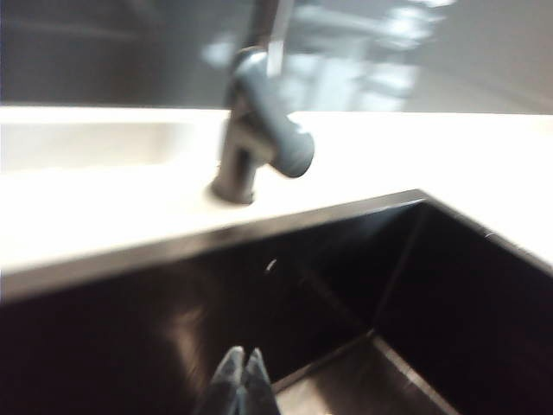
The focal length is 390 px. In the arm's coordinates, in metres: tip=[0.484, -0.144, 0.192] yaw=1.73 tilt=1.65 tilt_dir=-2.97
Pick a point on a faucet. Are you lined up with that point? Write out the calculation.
Faucet: pixel (262, 136)
Where the gripper would land if lowered vertically: below the image
Offset right in the image ~ -0.008 m
Offset up in the image ~ 0.222 m
Image right, in the arm's axes = (cos(yaw), sin(yaw)) = (cos(1.73), sin(1.73)) = (-0.159, 0.987)
Image up, in the arm's axes = (-sin(yaw), cos(yaw)) = (-0.987, -0.159)
Move = offset right * image right + offset up * image up = -0.008 * (-0.159, 0.987) + 0.222 * (-0.987, -0.159) = (-0.218, -0.043) m
Goal = tip + move = (0.484, -0.144) + (-0.218, -0.043) = (0.266, -0.187) m
Distance to move = sqrt((-0.218)**2 + (-0.043)**2) = 0.222 m
Lined up (within 0.02 m)? 0.222 >= 0.02, so no
